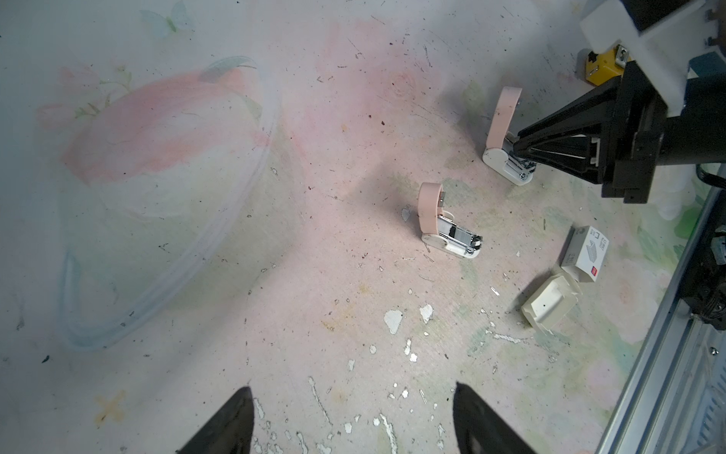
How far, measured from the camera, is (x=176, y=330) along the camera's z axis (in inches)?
7.68

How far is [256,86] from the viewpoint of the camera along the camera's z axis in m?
0.26

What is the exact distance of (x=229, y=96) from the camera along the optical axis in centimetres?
25.2

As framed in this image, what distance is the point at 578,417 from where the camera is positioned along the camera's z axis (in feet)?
0.90

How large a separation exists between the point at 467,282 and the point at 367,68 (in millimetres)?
246

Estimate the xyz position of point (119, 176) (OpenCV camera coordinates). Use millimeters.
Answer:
(-204, -39, 210)

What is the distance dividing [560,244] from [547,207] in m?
0.04

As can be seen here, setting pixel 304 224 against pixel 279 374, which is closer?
pixel 279 374

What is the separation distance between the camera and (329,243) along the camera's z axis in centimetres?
24.4

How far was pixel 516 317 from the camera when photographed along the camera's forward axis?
282 mm

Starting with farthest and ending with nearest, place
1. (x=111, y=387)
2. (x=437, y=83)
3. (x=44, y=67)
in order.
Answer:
(x=437, y=83) → (x=44, y=67) → (x=111, y=387)

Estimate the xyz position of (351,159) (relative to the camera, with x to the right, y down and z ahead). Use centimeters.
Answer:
(-1.3, -6.3, 27.1)

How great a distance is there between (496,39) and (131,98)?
0.43 meters

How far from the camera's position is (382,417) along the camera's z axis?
0.22 meters

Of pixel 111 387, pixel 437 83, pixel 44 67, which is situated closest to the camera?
pixel 111 387

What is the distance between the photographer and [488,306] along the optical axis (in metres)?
0.28

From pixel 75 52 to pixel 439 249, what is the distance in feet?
1.22

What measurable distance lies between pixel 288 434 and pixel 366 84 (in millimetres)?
328

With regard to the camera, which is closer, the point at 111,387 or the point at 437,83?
the point at 111,387

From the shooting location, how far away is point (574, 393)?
27.8cm

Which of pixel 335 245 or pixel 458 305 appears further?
pixel 458 305

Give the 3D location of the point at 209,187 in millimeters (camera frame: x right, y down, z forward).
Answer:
(-138, -32, 227)

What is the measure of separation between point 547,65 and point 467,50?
0.13 metres
